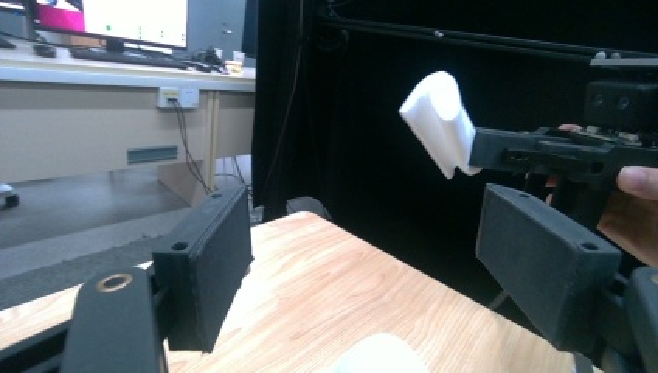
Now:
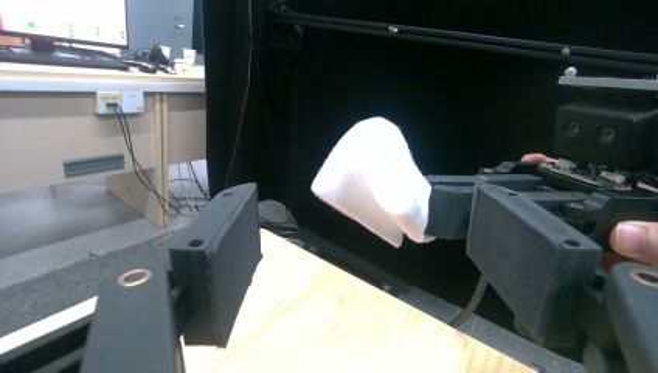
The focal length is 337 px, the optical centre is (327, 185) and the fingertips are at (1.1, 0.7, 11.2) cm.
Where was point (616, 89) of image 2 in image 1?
[633, 67]
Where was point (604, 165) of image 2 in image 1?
[621, 128]
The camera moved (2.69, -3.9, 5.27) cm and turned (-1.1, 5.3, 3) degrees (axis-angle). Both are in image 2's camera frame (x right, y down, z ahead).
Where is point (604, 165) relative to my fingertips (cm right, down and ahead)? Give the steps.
Match in image 1: (621, 128)
Lens distortion: small
With the camera's turn undone = (621, 128) rotated by (1.1, -5.3, -3) degrees = (568, 112)
Shift in y = 112 - 165 = -53 px
Pixels from centre = 112 - 185 = -73 px
Depth = (focal length * move down - pixels from centre * move ahead) / shift = (337 * (-3.9) - (-73) * 5.27) / (-53) = (-1314.3 - (-384.71)) / (-53) = -929.59 / (-53) = 17.5 cm
Right of the camera: about 14.6 cm
Down from the camera: about -1.1 cm
From the fingertips = (right, down, depth) - fingertips = (14.6, -1.1, 17.5) - (1.1, 0.7, 11.2) = (13.5, -1.8, 6.3) cm
Would closing now pinch that exact spot? no
